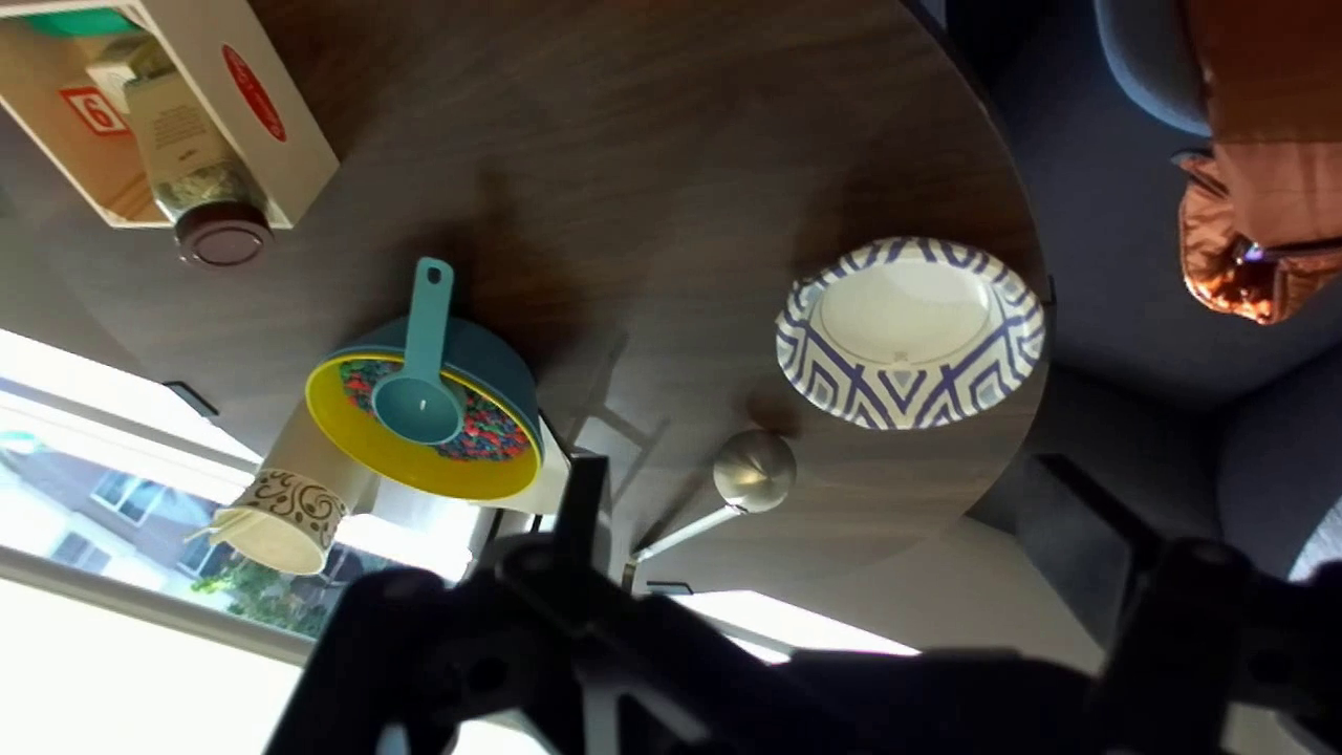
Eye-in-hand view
Question: Width of the patterned white dish please. I need it in mm. Leave out the unit.
Answer: 152

Question: the handle or the patterned white dish nearer to camera
Answer: patterned white dish

Question: From this vantage point, how far off is the teal scoop in mm? Leave out the unit.
Answer: 473

